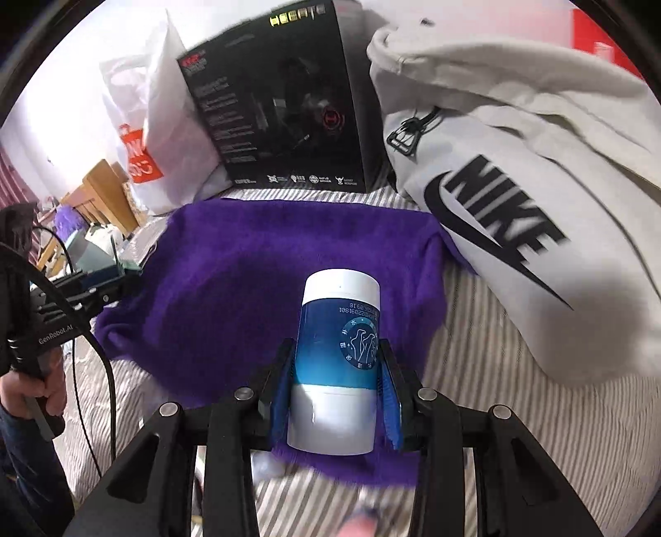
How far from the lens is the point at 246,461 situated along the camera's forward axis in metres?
0.050

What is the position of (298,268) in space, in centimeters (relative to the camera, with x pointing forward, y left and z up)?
(23.9, 3.5, 1.2)

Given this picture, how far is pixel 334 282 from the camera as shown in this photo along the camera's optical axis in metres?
0.109

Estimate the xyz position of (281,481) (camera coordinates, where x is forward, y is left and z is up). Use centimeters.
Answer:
(14.1, 4.0, -14.7)

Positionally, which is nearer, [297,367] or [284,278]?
[297,367]

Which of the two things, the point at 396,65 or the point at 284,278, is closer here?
the point at 396,65

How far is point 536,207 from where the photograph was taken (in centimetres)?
10.8

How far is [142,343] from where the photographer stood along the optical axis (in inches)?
8.88

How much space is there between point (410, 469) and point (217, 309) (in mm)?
216

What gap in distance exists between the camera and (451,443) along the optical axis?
5.3 cm

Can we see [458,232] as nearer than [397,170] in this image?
Yes

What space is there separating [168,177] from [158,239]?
0.310 ft

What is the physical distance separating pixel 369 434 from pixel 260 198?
322mm

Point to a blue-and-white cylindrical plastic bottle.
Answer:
(337, 355)

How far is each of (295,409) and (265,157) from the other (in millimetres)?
297

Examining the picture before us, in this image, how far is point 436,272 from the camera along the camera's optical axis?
176 millimetres

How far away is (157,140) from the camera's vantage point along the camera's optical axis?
0.765 feet

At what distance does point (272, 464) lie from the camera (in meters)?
0.134
